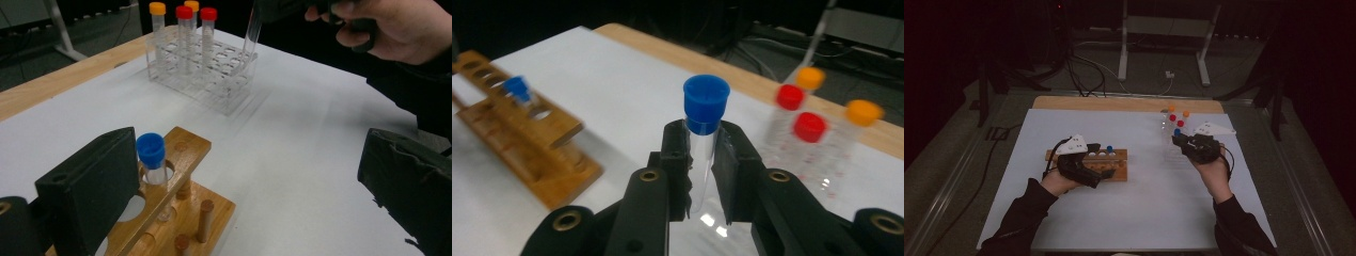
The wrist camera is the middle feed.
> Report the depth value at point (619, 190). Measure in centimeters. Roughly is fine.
I'd say 26 cm.
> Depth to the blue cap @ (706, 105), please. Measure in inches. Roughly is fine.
3 in.
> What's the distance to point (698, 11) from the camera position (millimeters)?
Estimated at 1422 mm.
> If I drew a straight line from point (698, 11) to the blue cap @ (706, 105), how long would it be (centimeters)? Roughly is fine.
~153 cm
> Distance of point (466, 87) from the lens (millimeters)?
404 mm from the camera.
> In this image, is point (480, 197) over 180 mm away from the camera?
Yes
